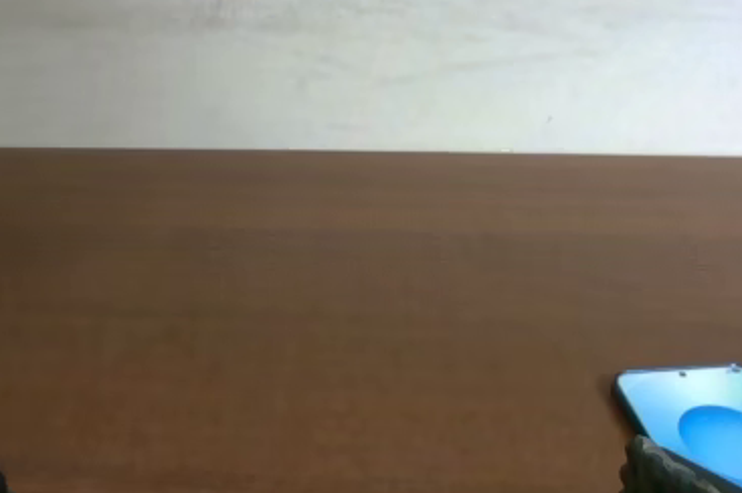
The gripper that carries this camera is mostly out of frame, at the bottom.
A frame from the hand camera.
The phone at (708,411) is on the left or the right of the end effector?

right

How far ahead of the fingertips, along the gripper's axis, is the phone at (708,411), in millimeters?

186

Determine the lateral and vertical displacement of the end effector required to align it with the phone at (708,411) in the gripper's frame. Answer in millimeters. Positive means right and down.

193, 140

